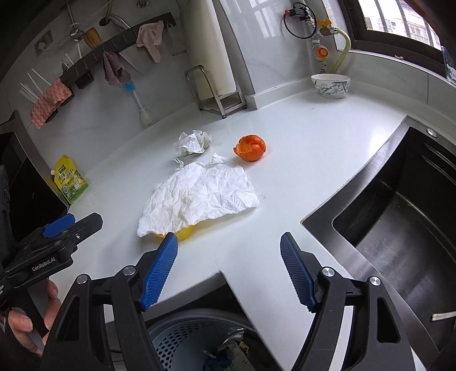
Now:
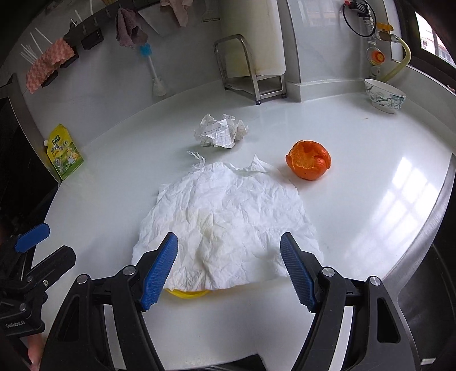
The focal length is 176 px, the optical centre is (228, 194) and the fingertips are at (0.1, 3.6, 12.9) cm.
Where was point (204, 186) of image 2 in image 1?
[183, 177]
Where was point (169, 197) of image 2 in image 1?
[161, 188]
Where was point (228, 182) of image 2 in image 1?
[199, 173]
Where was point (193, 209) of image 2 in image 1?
[175, 189]
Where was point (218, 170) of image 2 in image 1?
[192, 167]
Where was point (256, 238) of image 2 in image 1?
[214, 197]
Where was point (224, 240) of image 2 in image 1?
[194, 200]
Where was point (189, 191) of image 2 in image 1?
[173, 182]
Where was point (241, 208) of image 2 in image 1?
[206, 184]
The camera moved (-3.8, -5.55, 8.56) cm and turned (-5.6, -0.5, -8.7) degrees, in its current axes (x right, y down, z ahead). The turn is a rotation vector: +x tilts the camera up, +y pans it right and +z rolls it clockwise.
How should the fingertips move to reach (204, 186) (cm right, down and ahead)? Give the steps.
In image 1: (183, 177)
Lens distortion: small
Without the rotation = (183, 177) rotated by (5.6, 0.5, 8.7) degrees = (188, 153)
Shift in y = 153 - 186 = -33 px
Pixels from centre = 153 - 194 = -41 px
Depth = (focal length × move down - pixels from centre × move ahead) / shift = (176 × (-5.55) - (-41) × 8.56) / (-33) = (-976.8 - (-350.96)) / (-33) = -625.84 / (-33) = 19.0 cm
Right of the camera = (x - centre x) × depth / focal length = (204 - 228) × 19.0 / 176 = -2.6 cm
Down from the camera = (y - centre y) × depth / focal length = (186 - 194) × 19.0 / 176 = -0.9 cm
From the fingertips = (right, down, depth) - fingertips = (-2.6, -0.9, 19.0) - (0.1, 3.6, 12.9) = (-2.7, -4.5, 6.1) cm
Would the fingertips close on that exact spot? no
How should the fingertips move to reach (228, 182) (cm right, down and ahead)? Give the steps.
In image 1: (199, 173)
Lens distortion: small
Without the rotation = (199, 173) rotated by (5.6, 0.5, 8.7) degrees = (205, 151)
Shift in y = 151 - 182 = -31 px
Pixels from centre = 151 - 194 = -43 px
Depth = (focal length × move down - pixels from centre × move ahead) / shift = (176 × (-5.55) - (-43) × 8.56) / (-31) = (-976.8 - (-368.08)) / (-31) = -608.72 / (-31) = 19.6 cm
Right of the camera = (x - centre x) × depth / focal length = (228 - 228) × 19.6 / 176 = 0.0 cm
Down from the camera = (y - centre y) × depth / focal length = (182 - 194) × 19.6 / 176 = -1.3 cm
From the fingertips = (right, down, depth) - fingertips = (0.0, -1.3, 19.6) - (0.1, 3.6, 12.9) = (-0.1, -4.9, 6.7) cm
Would the fingertips close on that exact spot? no
